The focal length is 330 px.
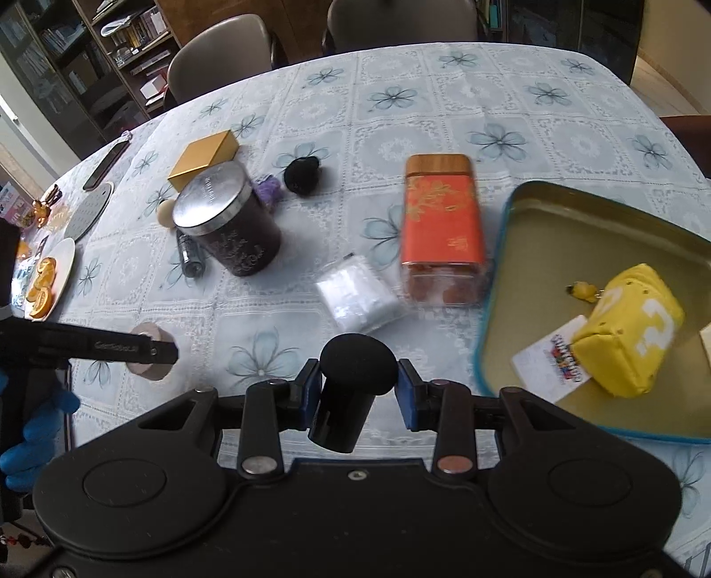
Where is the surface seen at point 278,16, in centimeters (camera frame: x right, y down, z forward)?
(-37.0, -127.7, 112.4)

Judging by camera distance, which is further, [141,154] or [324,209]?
[141,154]

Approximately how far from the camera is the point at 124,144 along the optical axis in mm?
626

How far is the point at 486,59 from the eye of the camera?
18.04 inches

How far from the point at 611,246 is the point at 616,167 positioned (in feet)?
0.461

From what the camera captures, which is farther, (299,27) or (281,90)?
(299,27)

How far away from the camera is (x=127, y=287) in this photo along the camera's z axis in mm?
371

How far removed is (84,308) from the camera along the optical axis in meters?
0.381

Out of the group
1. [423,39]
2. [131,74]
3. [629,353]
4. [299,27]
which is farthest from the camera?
[131,74]

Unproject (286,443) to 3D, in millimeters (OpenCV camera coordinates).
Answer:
(-56, 118, 236)

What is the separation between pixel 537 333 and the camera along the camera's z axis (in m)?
0.236

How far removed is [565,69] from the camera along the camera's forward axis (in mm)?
417

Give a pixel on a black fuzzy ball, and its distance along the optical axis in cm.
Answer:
(302, 176), 34.2 cm

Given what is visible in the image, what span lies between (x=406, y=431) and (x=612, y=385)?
0.159 m

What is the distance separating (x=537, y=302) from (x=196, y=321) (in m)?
0.324

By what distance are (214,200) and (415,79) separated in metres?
0.392

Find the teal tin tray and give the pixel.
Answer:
[493, 311]

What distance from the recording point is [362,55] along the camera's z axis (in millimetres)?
540

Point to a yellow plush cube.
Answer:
(631,329)

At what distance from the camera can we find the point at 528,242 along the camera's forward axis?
0.274 meters

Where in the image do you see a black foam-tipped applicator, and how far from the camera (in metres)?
(351,387), 0.126 metres
